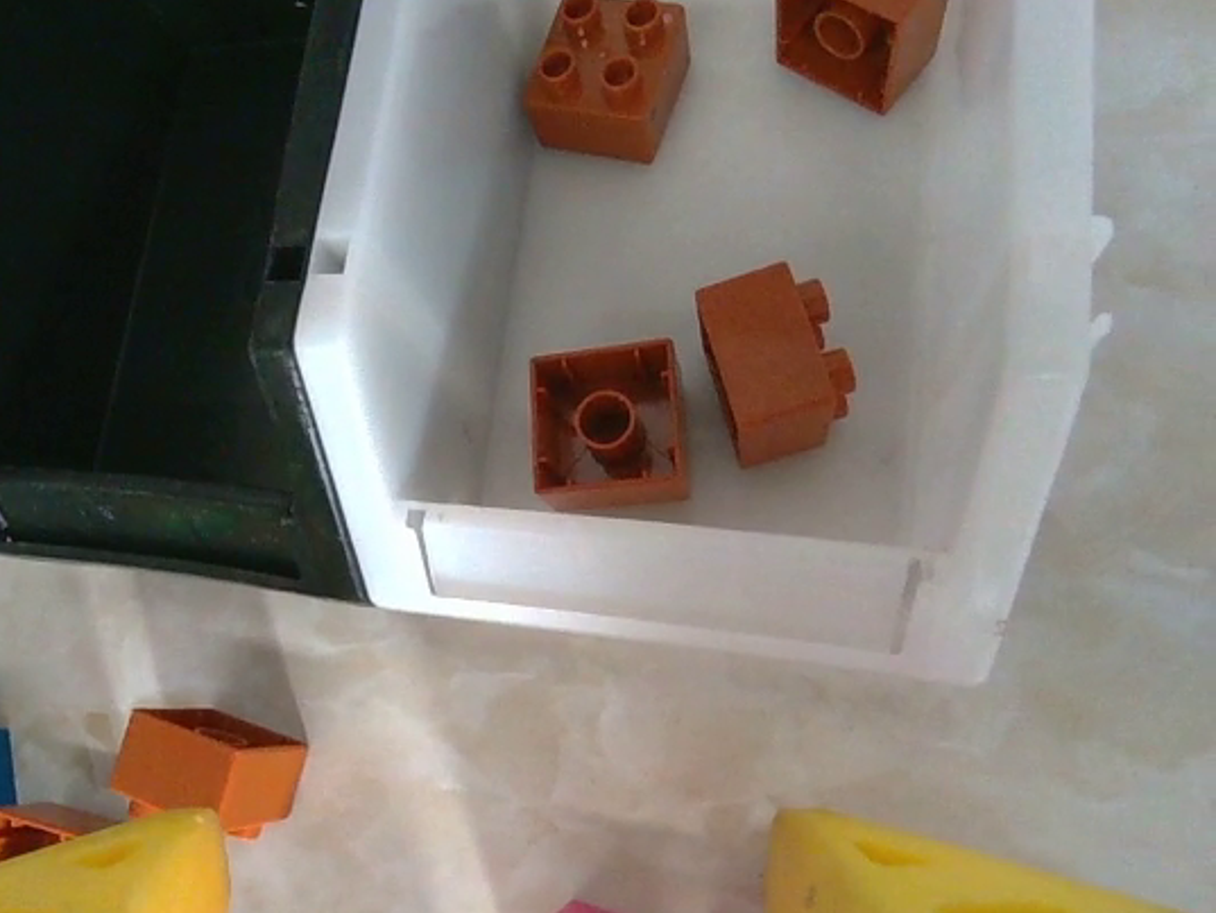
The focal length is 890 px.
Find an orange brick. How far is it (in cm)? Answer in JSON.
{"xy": [610, 73], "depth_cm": 21.2}
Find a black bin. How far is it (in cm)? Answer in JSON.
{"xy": [66, 304], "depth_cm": 24.6}
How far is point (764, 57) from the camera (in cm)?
22.4
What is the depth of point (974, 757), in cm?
18.0
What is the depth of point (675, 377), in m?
0.190
